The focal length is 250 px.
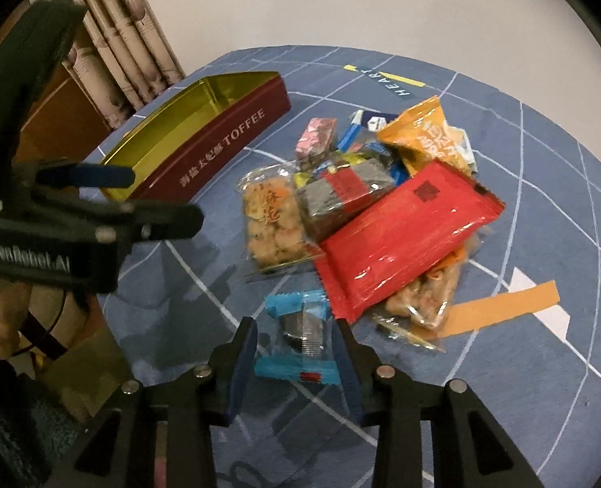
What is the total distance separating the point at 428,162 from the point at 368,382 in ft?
0.512

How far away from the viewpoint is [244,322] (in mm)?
105

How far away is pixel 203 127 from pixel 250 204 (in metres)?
0.098

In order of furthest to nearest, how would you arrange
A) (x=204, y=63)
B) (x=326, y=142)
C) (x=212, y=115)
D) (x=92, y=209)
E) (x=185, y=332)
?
1. (x=204, y=63)
2. (x=212, y=115)
3. (x=326, y=142)
4. (x=185, y=332)
5. (x=92, y=209)

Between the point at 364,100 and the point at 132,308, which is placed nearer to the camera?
the point at 132,308

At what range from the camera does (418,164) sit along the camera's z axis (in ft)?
0.546

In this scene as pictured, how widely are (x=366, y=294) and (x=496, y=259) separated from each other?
0.107 meters

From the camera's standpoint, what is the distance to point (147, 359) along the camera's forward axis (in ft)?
0.467

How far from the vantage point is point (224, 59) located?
21.24 inches

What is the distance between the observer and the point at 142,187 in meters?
0.173

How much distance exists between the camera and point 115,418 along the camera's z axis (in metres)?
0.044

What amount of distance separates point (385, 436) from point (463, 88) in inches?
16.62

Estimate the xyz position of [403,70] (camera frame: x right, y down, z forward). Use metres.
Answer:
(0.169, -0.285, 0.305)

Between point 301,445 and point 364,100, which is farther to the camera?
point 364,100

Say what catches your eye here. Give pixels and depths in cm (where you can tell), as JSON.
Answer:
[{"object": "patterned curtain", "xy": [128, 40]}, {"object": "pink candy", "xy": [316, 135], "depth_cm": 18.6}, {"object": "red packet", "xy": [403, 233], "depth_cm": 12.6}, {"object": "open dark-red toffee tin", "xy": [217, 141], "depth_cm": 21.8}, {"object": "orange packet", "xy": [427, 137], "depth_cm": 16.3}, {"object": "small blue-wrapped candy", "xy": [298, 338], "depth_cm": 12.4}]

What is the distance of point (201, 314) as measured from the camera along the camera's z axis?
0.156m

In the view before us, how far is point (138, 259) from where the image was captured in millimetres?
196

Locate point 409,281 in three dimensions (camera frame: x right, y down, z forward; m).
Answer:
(0.055, 0.018, 0.115)
